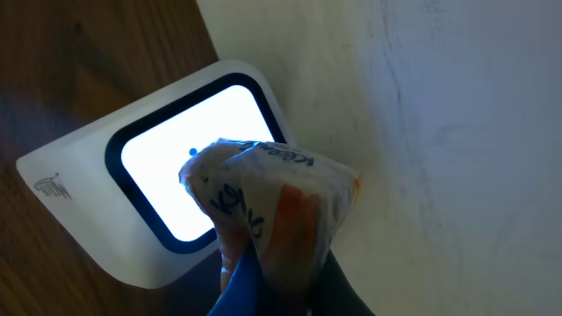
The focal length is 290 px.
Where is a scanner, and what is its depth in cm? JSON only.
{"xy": [79, 197], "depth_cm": 12.4}
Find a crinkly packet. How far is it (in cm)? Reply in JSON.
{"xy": [277, 197], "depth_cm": 7.1}
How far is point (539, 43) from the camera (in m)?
0.121
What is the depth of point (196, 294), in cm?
22.1
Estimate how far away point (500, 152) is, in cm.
14.8
